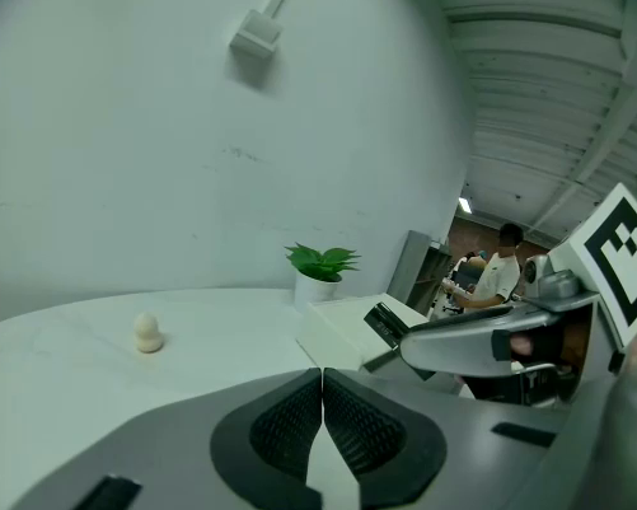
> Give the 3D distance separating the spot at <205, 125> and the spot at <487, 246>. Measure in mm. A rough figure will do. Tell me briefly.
The distance is about 5878 mm.
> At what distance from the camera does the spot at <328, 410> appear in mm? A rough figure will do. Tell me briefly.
The spot at <328, 410> sits about 88 mm away.
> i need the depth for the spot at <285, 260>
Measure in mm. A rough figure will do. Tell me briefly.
542 mm.
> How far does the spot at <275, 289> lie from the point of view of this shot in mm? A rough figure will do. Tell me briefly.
It's 511 mm away.
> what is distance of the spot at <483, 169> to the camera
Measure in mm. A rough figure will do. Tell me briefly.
Its depth is about 2483 mm.
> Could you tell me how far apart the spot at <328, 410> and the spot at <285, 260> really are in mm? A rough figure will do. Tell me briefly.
Straight line: 471 mm.
